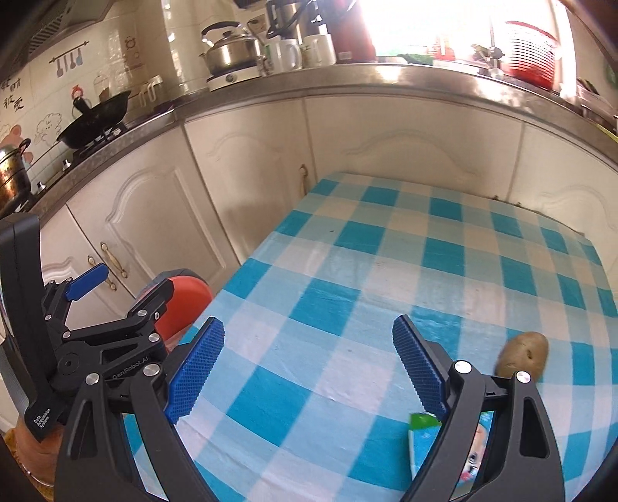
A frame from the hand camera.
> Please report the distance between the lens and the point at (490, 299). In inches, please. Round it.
Roughly 8in.
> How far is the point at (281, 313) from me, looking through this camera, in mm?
Roughly 235mm.
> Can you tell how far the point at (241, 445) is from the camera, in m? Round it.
Roughly 0.14m.
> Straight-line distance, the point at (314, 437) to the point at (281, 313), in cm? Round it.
Roughly 13cm.
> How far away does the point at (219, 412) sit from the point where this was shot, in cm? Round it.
Roughly 16cm.
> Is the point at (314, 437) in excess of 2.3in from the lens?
Yes.
